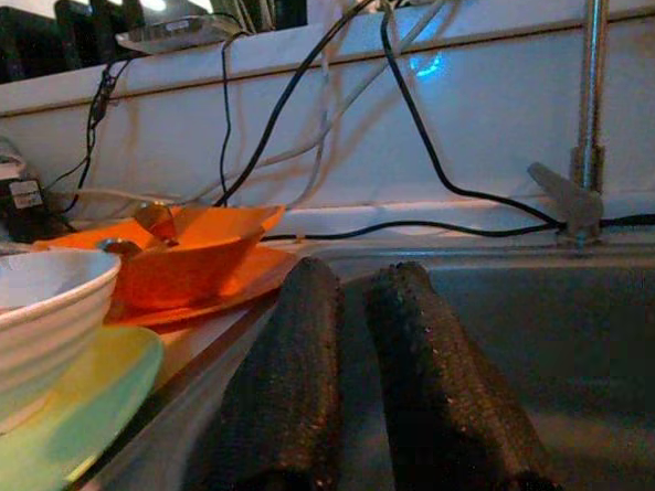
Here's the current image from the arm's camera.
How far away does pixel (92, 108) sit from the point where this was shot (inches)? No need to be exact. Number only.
22
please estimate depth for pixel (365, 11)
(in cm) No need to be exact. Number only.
45
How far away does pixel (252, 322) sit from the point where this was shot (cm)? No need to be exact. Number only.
33
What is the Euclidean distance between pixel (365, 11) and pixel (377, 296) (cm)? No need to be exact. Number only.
44
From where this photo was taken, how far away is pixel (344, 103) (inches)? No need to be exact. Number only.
18
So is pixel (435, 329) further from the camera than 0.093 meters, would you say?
No
